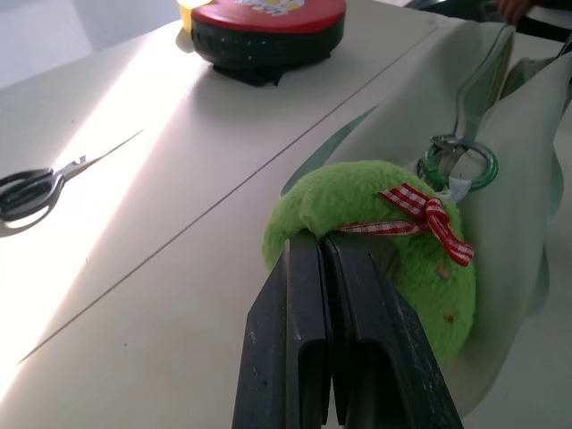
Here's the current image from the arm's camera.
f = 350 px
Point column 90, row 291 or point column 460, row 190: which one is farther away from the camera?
Point column 90, row 291.

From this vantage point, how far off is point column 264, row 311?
Around 67 millimeters.

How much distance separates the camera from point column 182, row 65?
Around 505 millimeters.

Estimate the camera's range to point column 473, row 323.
Around 102 millimeters.

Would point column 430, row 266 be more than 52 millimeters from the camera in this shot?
Yes.

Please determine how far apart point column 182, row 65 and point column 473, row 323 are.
Around 515 millimeters.

